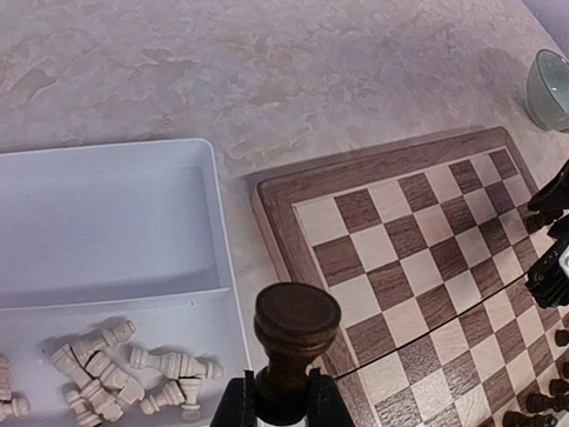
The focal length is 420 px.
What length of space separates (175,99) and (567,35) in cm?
74.3

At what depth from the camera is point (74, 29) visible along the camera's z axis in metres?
0.320

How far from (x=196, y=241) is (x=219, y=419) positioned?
8.53 inches

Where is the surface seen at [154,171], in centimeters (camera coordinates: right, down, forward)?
(-9.5, -3.0, 29.2)

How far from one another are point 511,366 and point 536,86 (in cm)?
31.9

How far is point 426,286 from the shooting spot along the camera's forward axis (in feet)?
0.974

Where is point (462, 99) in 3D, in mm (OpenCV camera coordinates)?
(202, -126, 429)

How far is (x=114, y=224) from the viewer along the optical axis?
10.69 inches

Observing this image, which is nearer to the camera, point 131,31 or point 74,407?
point 74,407

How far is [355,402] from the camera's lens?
25.1cm

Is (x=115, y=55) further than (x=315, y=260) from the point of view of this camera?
Yes

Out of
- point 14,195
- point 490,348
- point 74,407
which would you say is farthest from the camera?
point 490,348

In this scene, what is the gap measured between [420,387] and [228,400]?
229 mm

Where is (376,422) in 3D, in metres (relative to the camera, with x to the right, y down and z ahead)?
(0.062, 0.140, 0.249)

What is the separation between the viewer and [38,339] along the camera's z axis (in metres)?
0.229

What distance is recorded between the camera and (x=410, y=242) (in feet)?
1.007

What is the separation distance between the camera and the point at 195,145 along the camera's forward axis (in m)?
0.283

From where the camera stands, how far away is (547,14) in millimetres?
638

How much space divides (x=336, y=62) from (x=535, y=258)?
0.270 meters

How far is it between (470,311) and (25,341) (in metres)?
0.323

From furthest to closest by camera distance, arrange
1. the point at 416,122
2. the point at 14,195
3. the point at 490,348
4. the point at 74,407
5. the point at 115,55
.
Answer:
the point at 416,122
the point at 115,55
the point at 490,348
the point at 14,195
the point at 74,407

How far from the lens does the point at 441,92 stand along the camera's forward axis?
0.421 metres
